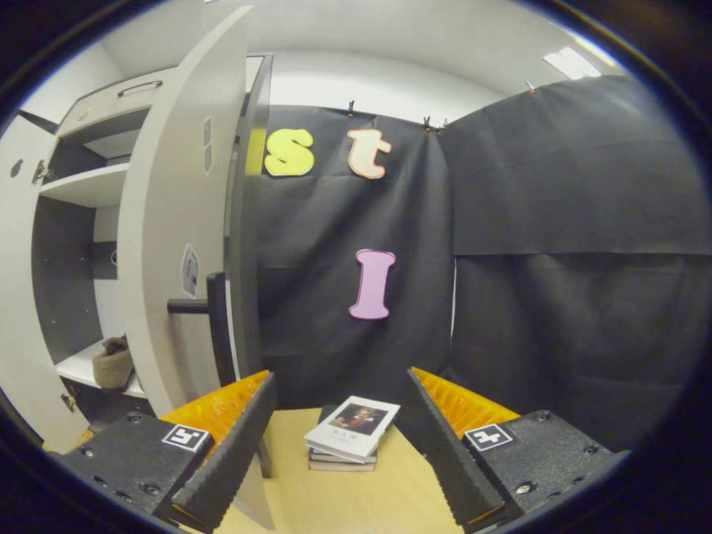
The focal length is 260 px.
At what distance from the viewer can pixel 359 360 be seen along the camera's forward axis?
968 mm

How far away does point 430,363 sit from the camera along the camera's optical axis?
40.34 inches

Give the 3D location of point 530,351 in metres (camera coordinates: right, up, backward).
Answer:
(0.591, -0.311, -0.654)

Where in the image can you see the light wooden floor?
(336, 500)

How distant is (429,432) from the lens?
8.8cm

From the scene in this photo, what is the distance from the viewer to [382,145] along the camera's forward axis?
106.7 centimetres

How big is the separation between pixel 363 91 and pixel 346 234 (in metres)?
0.99

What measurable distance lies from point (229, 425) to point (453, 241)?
1.11 metres

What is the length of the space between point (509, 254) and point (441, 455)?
885 mm

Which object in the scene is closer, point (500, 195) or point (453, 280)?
point (500, 195)

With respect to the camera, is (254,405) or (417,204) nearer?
(254,405)

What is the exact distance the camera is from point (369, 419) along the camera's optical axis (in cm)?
59.3

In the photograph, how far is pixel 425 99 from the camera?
1224 millimetres

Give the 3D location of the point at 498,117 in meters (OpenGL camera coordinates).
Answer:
(0.615, 0.716, -0.756)

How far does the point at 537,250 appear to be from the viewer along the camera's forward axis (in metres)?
0.67

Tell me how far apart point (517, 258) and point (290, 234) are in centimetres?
83.4

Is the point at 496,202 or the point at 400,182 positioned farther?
the point at 400,182

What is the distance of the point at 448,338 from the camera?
3.406 feet
